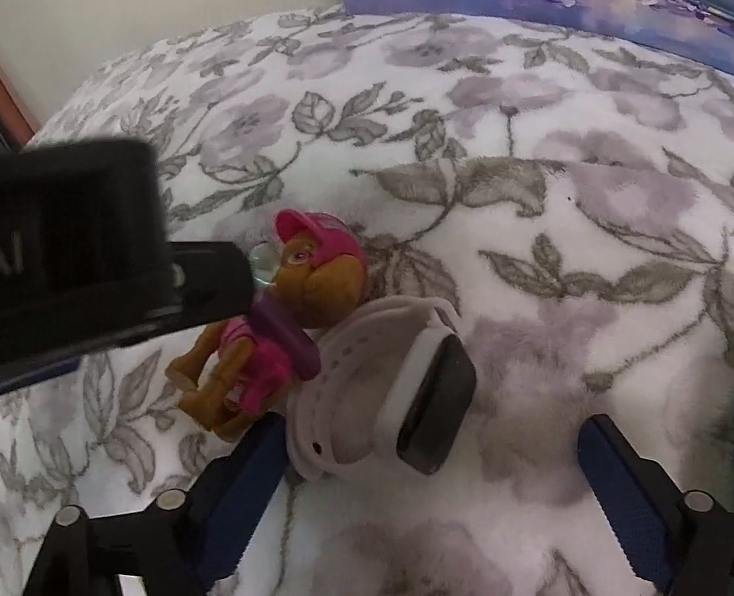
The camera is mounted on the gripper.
Give the depth of the spot at [308, 69] relative to the camera. (in inches) No need to be exact. Answer: Roughly 10 inches
What's the distance to the spot at [373, 587] from the camera position (inches)? No need to be exact. Answer: Roughly 4 inches
How long would a straight line from the spot at [624, 311] to the spot at [308, 69] be (inches)? No need to be exact. Answer: Roughly 10 inches
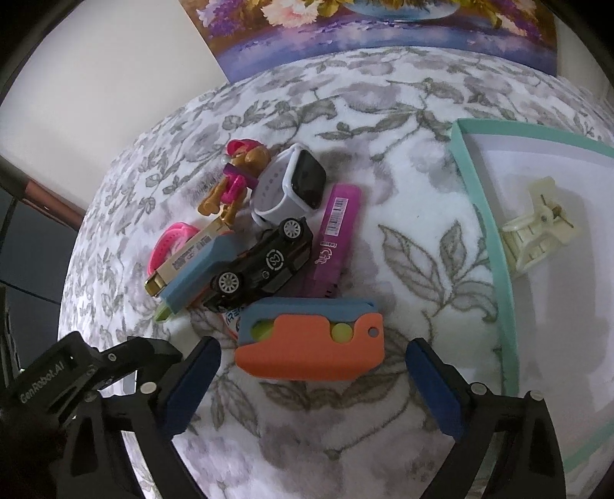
Give the depth of the spot at [240, 142] relative to the camera. (in inches) No need to be exact. Answer: Roughly 6 inches
What's the distance to the spot at [368, 319] from the camera position (inches)? No need to be exact. Answer: Roughly 4 inches
How long would a straight line from the spot at [305, 253] to the spot at [360, 335] be (inches)? No need to be exact. Answer: Roughly 2 inches
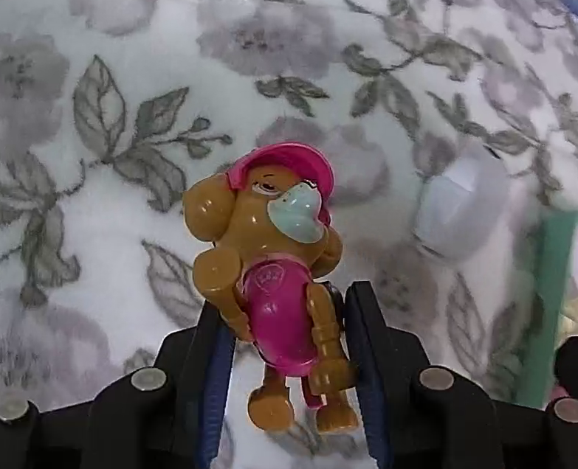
Give the depth of the spot at [12, 347] relative to the camera. (in inches) No need to be exact. Answer: Roughly 6 inches
What's the distance to the spot at [253, 466] from the camera position (inches)? No need to be exact. Answer: Roughly 7 inches
How long would a straight line from the spot at [443, 332] to the spot at [435, 366] be (inches)? No need to be exact. Answer: Roughly 6 inches
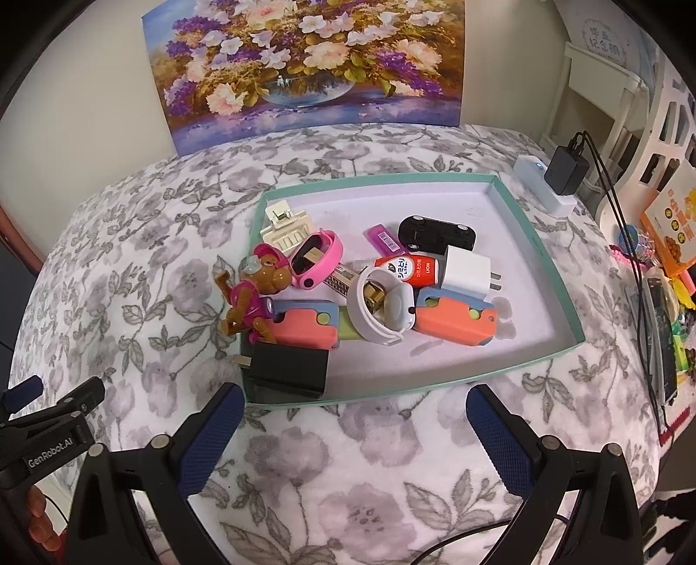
Give the depth of the spot at [568, 392] relative to the camera. (in inches) No need to be exact. Answer: Roughly 7 inches
What's the distance to the spot at [158, 200] from the camera position (inches)? No need to be exact. Answer: Roughly 14 inches
How long would a straight line from the spot at [180, 240] to the spot at [568, 392] be (inches)? No need to be exact. Answer: Roughly 19 inches
